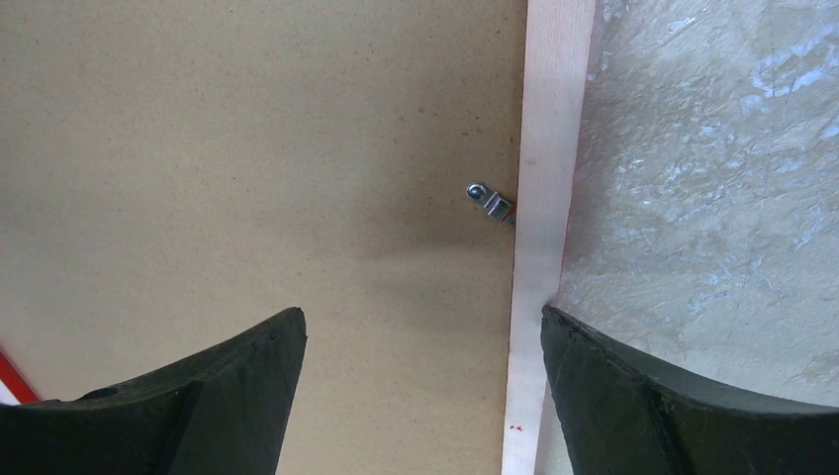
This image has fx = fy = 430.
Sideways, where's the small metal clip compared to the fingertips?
Right 2.1 cm
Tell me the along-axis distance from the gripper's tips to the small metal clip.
3.5 cm
